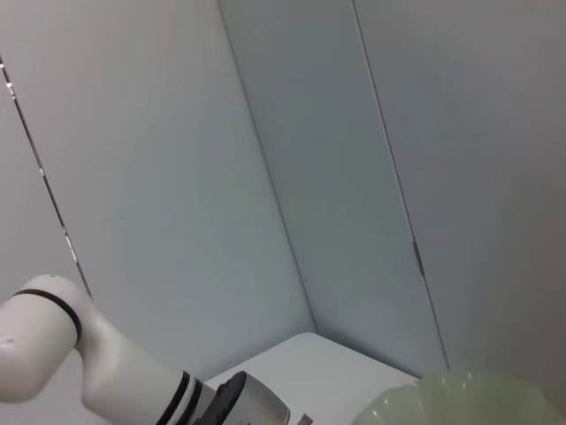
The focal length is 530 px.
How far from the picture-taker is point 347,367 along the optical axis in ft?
2.769

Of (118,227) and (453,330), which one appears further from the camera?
(118,227)

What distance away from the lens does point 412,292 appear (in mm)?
698

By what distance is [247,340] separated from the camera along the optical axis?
993 mm

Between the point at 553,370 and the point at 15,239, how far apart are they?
73.7cm

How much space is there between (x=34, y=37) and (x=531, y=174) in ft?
2.373

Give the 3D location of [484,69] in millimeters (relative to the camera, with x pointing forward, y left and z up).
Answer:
(476, -172, 127)

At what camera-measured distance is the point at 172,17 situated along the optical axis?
0.903 meters

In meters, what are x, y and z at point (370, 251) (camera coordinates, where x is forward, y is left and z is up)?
(0.754, -0.115, -0.052)

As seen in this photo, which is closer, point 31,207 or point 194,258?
point 31,207

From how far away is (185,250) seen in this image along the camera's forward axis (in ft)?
3.063

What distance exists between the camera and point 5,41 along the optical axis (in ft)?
2.611

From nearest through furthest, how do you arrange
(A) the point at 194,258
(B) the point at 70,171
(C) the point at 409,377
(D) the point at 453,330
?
(D) the point at 453,330 < (C) the point at 409,377 < (B) the point at 70,171 < (A) the point at 194,258

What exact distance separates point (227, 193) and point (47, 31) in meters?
0.379

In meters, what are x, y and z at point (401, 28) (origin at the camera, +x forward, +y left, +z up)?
(0.549, -0.114, 0.188)

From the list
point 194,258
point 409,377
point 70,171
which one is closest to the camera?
point 409,377

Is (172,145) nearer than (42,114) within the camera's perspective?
No

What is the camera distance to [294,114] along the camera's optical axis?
81.6cm

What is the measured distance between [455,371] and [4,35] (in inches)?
30.92

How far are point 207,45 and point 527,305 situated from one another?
67.0 centimetres

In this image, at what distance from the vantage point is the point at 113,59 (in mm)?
864

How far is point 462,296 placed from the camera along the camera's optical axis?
2.005 ft

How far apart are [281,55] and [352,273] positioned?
0.344m
